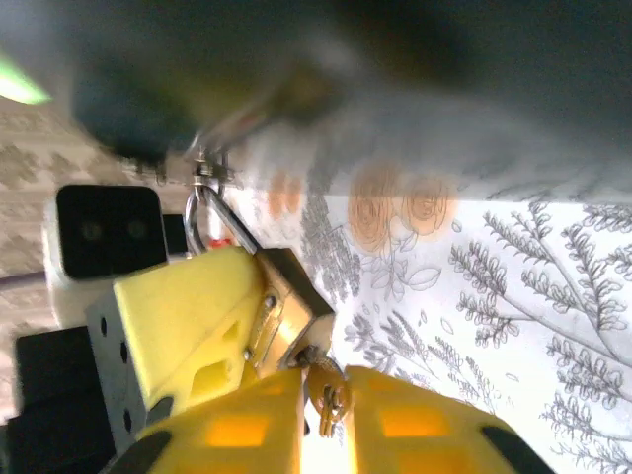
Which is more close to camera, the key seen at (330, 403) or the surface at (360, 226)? the key seen at (330, 403)
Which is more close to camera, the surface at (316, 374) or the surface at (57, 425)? the surface at (316, 374)
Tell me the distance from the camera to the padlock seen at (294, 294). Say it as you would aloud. nine centimetres
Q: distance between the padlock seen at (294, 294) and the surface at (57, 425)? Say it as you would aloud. nine centimetres
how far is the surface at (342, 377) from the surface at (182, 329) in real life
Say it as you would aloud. four centimetres
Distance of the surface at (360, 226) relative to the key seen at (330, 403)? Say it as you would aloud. twelve centimetres
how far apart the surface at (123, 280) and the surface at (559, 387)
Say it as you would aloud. twelve centimetres
